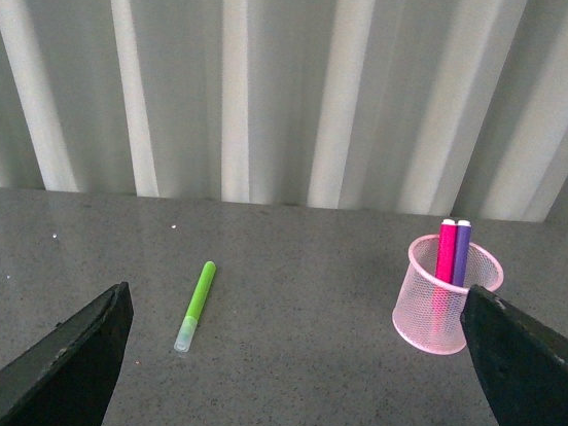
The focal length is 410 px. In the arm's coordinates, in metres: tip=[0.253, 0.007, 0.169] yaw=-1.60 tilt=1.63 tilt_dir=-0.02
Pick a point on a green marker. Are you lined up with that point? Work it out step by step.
Green marker: at (186, 331)
Where the gripper would land, going straight down: below the picture
Offset right in the picture ≈ -0.076 m
Offset up in the picture ≈ 0.255 m
Picture right, in the arm's axes = (cos(yaw), sin(yaw)) = (cos(-1.60), sin(-1.60)) = (-0.029, -1.000)
Picture up, in the arm's axes = (-sin(yaw), cos(yaw)) = (1.000, -0.029)
Move = offset right · picture right + offset up · picture up = -0.076 · (-0.029, -1.000) + 0.255 · (1.000, -0.029) = (0.257, 0.069) m
New position = tip + move = (0.253, 0.007) + (0.257, 0.069) = (0.510, 0.076) m
Length of the move = √(0.257² + 0.069²) = 0.266 m
Lined up (within 0.02 m)? 0.266 ≥ 0.02, so no
